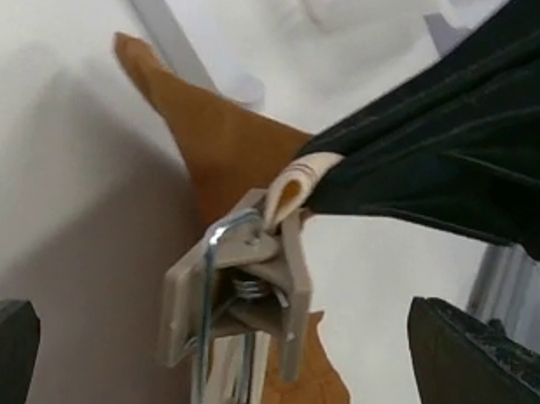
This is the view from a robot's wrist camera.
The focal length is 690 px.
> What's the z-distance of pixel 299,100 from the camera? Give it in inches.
about 18.8 in
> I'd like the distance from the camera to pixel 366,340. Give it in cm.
about 47.5 cm
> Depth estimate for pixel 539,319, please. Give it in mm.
about 830 mm
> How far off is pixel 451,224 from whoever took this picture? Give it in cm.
about 19.6 cm
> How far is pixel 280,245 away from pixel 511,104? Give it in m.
about 0.068 m
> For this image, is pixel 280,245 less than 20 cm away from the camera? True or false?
true
